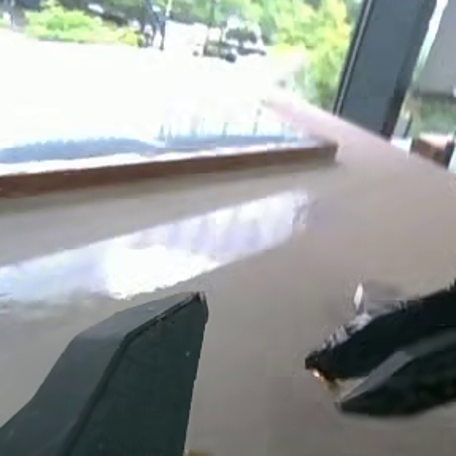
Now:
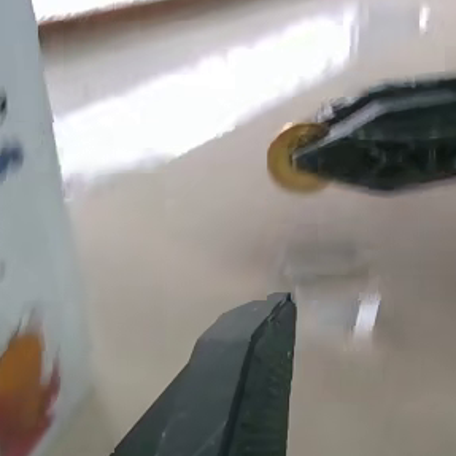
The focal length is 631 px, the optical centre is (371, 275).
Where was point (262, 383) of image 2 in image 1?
on the gripper
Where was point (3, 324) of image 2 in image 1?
out of view
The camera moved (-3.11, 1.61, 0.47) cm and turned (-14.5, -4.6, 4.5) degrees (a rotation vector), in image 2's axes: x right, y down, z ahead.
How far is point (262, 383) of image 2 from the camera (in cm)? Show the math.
Same point in image 1: it moves with the camera, so can't triangulate
Depth ≈ 7.6 cm
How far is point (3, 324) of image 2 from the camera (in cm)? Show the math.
Same point in image 1: out of view, so can't triangulate
Depth ≈ 12.7 cm
